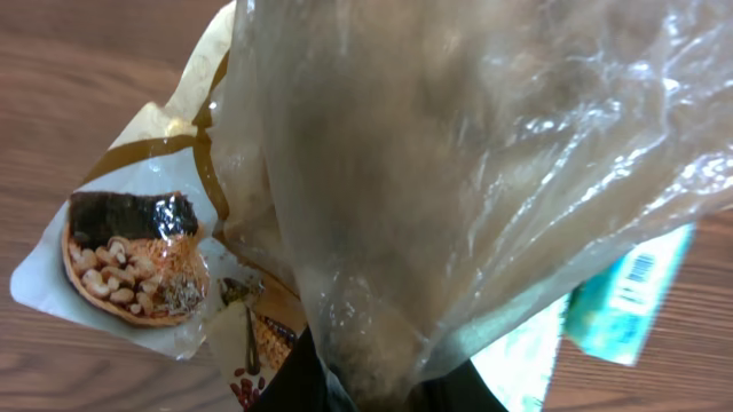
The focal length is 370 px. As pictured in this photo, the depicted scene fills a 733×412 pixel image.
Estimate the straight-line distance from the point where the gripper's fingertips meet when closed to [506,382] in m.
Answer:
0.145

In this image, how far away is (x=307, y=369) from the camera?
6.7 centimetres

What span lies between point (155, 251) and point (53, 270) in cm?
2.7

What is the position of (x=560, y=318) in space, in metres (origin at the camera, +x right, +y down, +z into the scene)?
(0.101, 0.058, 0.194)

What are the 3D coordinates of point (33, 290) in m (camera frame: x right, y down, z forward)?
(-0.093, 0.023, 0.103)

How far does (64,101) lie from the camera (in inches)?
7.30

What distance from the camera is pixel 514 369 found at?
0.199 m

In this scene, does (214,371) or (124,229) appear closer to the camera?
(124,229)

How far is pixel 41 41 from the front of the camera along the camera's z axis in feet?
0.594

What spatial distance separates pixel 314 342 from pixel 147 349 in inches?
6.95

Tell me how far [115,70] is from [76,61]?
0.061ft

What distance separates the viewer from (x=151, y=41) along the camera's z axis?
186 millimetres

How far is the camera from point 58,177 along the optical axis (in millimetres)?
190

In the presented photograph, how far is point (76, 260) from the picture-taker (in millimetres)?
110

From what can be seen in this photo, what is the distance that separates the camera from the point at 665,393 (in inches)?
9.53

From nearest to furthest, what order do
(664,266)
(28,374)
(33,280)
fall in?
(33,280) → (664,266) → (28,374)

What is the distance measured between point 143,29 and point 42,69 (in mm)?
53

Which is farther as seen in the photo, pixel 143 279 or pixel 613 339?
pixel 613 339

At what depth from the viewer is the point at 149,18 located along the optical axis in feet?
0.605

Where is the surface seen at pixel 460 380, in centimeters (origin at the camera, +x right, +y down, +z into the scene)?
(1.6, 3.0, 6.3)

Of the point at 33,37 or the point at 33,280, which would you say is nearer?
the point at 33,280

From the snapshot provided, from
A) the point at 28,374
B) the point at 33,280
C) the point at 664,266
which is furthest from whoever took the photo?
the point at 28,374

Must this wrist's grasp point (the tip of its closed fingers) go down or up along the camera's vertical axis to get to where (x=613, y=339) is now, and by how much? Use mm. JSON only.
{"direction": "down", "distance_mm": 30}

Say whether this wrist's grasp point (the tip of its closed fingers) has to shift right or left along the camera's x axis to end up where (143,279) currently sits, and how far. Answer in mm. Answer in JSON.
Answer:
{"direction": "left", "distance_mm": 69}

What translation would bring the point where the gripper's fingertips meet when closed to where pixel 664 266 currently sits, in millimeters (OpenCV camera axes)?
(142, -6, 79)

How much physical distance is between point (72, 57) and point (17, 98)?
3.4 centimetres

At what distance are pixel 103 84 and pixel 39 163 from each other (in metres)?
0.052
